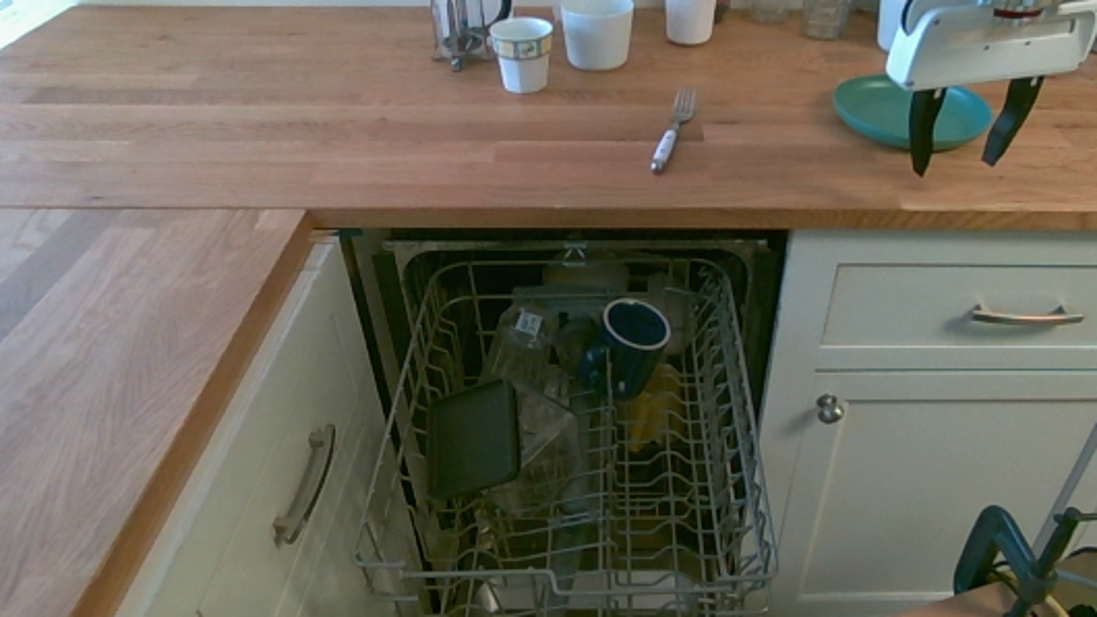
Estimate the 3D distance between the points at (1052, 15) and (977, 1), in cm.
7.6
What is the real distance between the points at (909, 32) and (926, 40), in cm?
1.6
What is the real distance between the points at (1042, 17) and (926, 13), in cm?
11.8
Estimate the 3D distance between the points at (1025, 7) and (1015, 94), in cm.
11.8
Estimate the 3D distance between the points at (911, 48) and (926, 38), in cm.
1.4
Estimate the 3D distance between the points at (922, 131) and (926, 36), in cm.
10.5
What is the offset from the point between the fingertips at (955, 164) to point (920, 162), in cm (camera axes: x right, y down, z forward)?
-4.5, 0.2, -2.5
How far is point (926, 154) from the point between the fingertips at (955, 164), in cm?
5.4
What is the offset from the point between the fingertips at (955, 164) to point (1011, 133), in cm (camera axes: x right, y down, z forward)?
4.7, -2.8, -1.9
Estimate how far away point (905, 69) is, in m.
0.719
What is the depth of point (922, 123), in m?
0.775
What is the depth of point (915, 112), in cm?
78.0
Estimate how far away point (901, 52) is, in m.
0.721
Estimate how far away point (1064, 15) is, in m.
0.729
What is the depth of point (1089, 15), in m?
0.734
